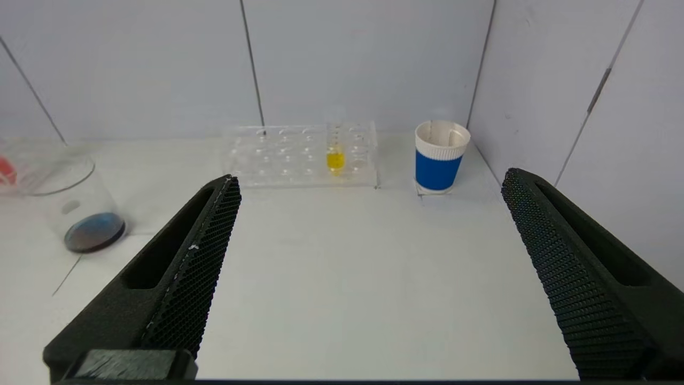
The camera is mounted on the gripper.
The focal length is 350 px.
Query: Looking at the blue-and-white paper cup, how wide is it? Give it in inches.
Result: 2.5 inches.
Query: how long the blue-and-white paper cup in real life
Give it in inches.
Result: 4.2 inches.
